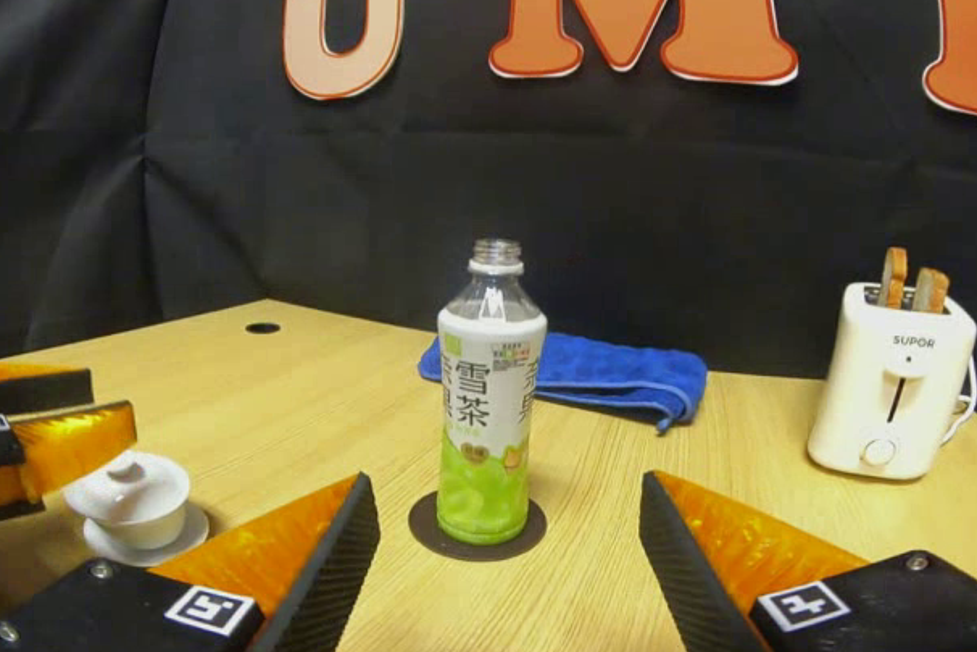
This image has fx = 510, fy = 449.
Imagine the robot picked up the white toaster and placed it at the lidded teacup. Would it have moved the object closer to the camera or farther from the camera? -> Closer.
With the wrist camera held in place, toward which side should the lidded teacup be moved to centre it horizontally in the image? -> Right.
Which vertical direction in the image is the white toaster from the lidded teacup? Answer up or down. -> Up.
Measured against the lidded teacup, does the white toaster sit left or right in the frame? -> Right.
The bottle wider than 0.02 m? True or false? -> True.
With the lidded teacup as the reference, is the bottle to its left or right in the image? -> Right.
